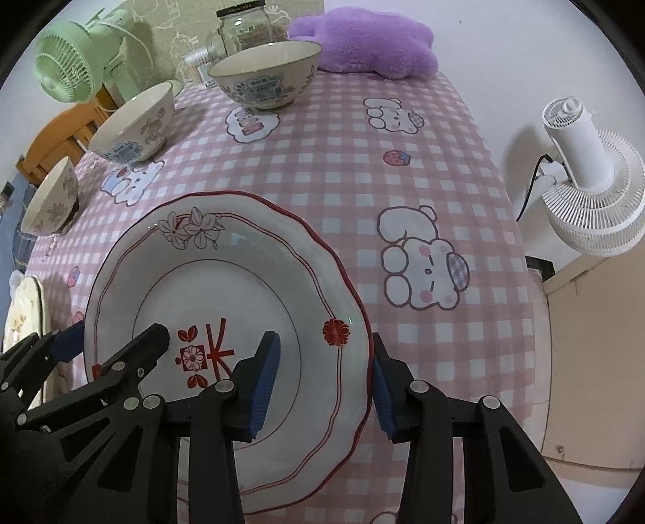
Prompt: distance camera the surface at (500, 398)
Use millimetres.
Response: 114 millimetres

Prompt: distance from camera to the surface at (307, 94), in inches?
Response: 9.7 inches

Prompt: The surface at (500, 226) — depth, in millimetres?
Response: 160 millimetres

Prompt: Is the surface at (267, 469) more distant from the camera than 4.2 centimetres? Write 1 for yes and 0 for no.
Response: 1

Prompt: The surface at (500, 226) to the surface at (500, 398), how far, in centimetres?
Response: 13.0 centimetres

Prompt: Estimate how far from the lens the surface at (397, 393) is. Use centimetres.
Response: 7.5 centimetres

